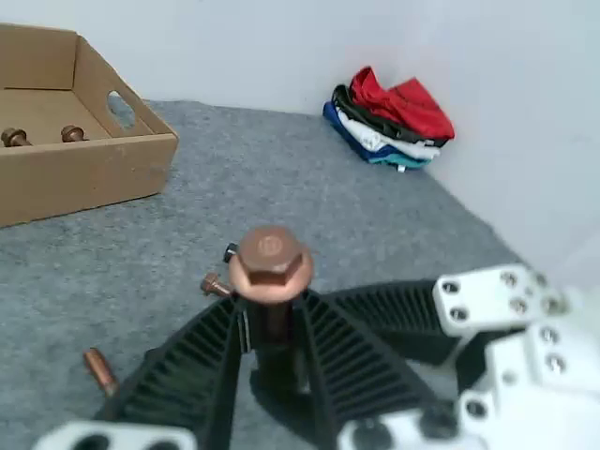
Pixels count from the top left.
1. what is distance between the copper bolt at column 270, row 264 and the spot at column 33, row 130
roughly 397 mm
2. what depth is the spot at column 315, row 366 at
94 mm, roughly.
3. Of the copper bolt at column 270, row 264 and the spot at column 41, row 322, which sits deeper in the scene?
That would be the spot at column 41, row 322.
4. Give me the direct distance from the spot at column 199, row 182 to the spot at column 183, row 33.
204 mm or so.
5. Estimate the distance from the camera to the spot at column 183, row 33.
522 mm or so.
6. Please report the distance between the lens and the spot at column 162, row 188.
Somewhere near 408 mm.
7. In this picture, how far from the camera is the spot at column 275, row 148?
The spot at column 275, row 148 sits about 587 mm away.
